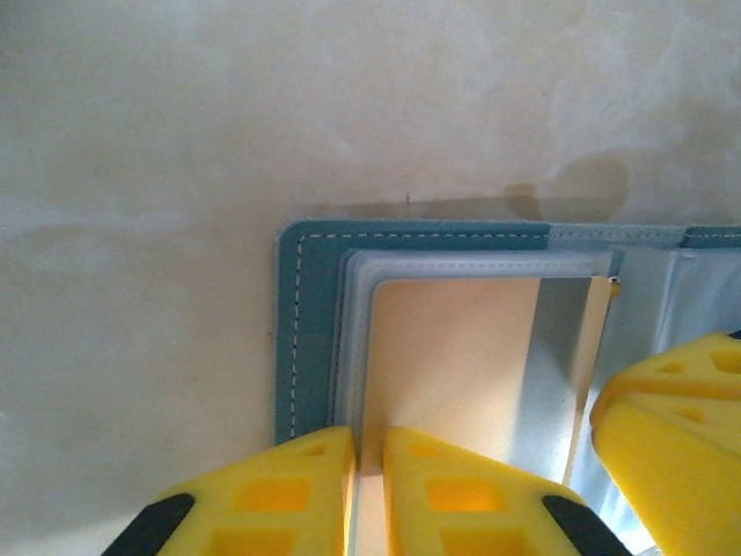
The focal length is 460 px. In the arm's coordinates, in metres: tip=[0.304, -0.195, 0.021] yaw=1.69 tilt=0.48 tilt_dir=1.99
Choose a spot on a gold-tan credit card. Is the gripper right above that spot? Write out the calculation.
Gold-tan credit card: pixel (452, 359)
Spot straight below the gripper: (366, 448)
Gap right in the image ≈ 0.018 m
Gap up in the image ≈ 0.018 m
Image right, in the arm's axes = (cos(yaw), sin(yaw)) = (cos(1.69), sin(1.69)) = (-0.119, 0.993)
Image up, in the arm's axes = (-sin(yaw), cos(yaw)) = (-0.993, -0.119)
Move = gap right * image right + gap up * image up = 0.018 * (-0.119, 0.993) + 0.018 * (-0.993, -0.119) = (-0.020, 0.016) m
New position = tip + move = (0.304, -0.195) + (-0.020, 0.016) = (0.284, -0.179) m
Distance to move = sqrt((-0.020)^2 + 0.016^2) = 0.026 m
Lined up (within 0.02 m)? 0.026 >= 0.02, so no
